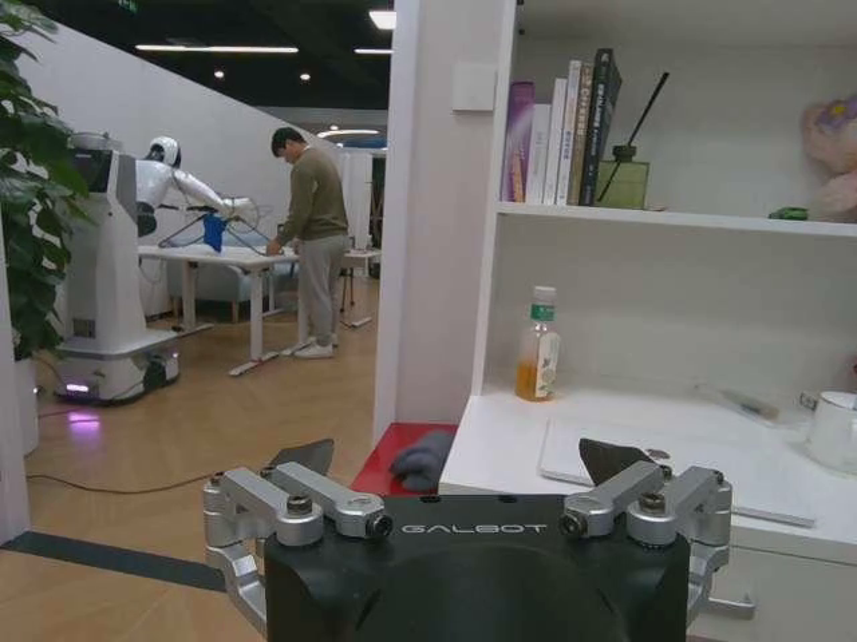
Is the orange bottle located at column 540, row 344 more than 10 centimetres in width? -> no
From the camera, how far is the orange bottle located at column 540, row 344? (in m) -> 0.912 metres
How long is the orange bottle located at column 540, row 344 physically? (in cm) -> 20.3 centimetres
